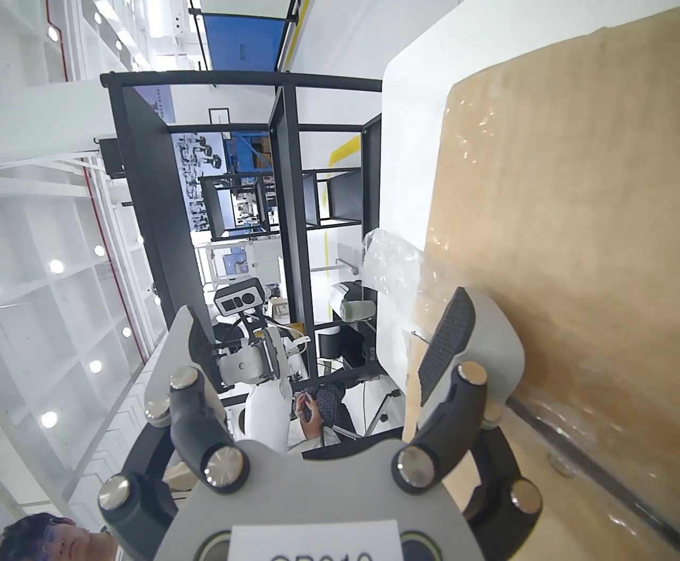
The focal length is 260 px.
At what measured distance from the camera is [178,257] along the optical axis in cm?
65.7

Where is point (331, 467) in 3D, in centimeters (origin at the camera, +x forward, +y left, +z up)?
(6.0, 0.0, -4.3)

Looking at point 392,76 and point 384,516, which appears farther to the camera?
point 392,76

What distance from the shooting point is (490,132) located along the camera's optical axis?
0.089 metres

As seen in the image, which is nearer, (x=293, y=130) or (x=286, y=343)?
(x=286, y=343)

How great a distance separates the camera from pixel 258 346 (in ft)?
1.094

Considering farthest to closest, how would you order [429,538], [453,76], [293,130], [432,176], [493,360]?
[293,130] > [432,176] > [453,76] > [493,360] > [429,538]

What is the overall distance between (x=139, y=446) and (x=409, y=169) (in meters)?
0.445

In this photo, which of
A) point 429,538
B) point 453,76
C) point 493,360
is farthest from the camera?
point 453,76

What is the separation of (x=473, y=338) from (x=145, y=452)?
99 mm

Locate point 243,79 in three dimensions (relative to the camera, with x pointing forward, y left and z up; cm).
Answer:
(50.3, 18.3, 42.7)

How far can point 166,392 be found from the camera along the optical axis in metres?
0.081

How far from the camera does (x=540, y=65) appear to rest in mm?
69

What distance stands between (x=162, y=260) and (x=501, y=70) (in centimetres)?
63.9

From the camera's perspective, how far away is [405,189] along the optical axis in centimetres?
42.7

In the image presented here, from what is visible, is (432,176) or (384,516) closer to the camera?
(384,516)

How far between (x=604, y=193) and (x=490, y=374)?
0.058 meters

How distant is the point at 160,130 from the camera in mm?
618

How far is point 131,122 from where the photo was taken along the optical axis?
1.552ft

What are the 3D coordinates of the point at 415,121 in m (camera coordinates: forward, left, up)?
(0.367, -0.126, 0.244)

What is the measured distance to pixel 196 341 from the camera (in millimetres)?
100

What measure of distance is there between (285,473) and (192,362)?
0.050 metres
